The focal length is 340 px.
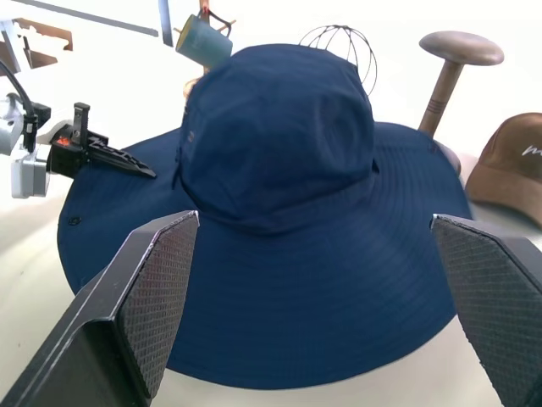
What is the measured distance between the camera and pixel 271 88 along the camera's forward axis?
0.662 feet

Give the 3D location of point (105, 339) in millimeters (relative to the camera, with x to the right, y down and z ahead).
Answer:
(-28, 24, 58)

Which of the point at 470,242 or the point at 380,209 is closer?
the point at 470,242

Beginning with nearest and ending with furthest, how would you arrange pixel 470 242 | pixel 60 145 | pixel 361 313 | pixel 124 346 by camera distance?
1. pixel 124 346
2. pixel 470 242
3. pixel 361 313
4. pixel 60 145

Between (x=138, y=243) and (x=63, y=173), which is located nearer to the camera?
(x=138, y=243)

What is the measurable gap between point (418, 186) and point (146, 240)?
238 mm

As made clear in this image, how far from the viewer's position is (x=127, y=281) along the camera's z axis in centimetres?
6.3

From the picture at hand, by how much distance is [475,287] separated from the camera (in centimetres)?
8.1

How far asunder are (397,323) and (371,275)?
0.101 feet

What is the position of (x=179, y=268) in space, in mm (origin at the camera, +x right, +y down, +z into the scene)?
(-22, 17, 86)

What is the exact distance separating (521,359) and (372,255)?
0.14m

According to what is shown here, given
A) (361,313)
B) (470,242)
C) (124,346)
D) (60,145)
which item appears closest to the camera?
(124,346)

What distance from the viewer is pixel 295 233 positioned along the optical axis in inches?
8.65

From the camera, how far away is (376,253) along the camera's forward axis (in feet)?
0.69

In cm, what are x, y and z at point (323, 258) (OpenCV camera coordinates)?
(3.6, 3.4, 20.7)

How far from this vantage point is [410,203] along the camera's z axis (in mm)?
244

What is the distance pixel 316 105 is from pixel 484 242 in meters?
0.14

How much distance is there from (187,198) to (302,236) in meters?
0.09

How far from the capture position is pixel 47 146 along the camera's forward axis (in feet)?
0.99

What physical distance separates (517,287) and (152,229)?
0.262ft

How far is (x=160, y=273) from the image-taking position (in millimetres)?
74

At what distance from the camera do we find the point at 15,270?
0.995ft

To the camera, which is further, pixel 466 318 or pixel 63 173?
pixel 63 173
